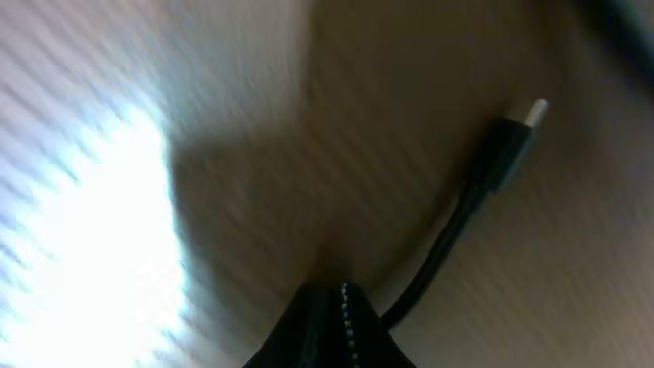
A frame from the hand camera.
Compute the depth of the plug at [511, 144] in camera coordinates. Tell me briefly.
85 mm, roughly.
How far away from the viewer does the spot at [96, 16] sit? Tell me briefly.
63 mm from the camera.
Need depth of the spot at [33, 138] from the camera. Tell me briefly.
Its depth is about 68 mm.
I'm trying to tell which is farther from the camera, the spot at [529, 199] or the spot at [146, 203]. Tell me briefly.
The spot at [529, 199] is the more distant one.
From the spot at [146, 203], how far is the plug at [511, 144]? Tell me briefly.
91 mm or so.
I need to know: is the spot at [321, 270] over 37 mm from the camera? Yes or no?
yes
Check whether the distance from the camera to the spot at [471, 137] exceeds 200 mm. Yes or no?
no
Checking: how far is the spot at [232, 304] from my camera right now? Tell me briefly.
Roughly 91 mm.
